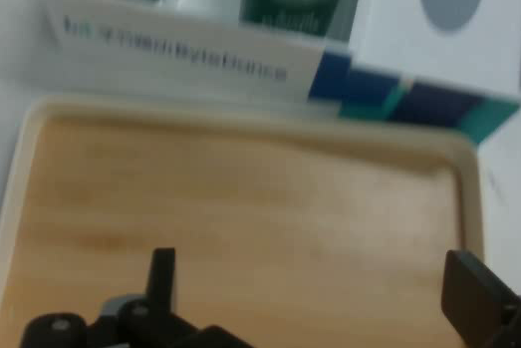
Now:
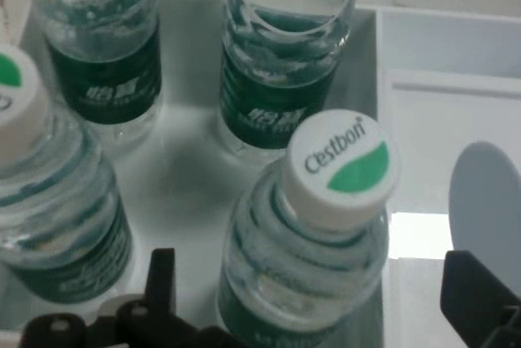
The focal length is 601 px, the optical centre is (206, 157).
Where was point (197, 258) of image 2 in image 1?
[228, 3]
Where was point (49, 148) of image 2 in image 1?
out of view
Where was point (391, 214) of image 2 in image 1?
out of view
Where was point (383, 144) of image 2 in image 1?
out of view
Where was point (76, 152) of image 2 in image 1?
out of view
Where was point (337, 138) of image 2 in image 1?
out of view
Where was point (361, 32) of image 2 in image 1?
out of view
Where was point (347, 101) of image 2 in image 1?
out of view
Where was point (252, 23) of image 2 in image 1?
out of view
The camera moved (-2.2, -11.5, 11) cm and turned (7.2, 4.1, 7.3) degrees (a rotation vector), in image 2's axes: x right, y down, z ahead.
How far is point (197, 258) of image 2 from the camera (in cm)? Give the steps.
Match in image 1: (228, 3)
Lens distortion: small
Corrected for the turn = (228, 3) rotated by (-7.2, -4.1, -7.3) degrees = (170, 82)
Shift in y = 82 - 258 = -176 px
Pixels from centre = 82 - 157 = -75 px
Depth = (focal length · move down - pixels from centre · move ahead) / shift = (601 · (-11.5) - (-75) · 11) / (-176) = (-6911.5 - (-825)) / (-176) = -6086.5 / (-176) = 34.6 cm
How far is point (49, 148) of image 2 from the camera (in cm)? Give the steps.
Match in image 1: out of view, so can't triangulate
Estimated depth ≈ 20.0 cm
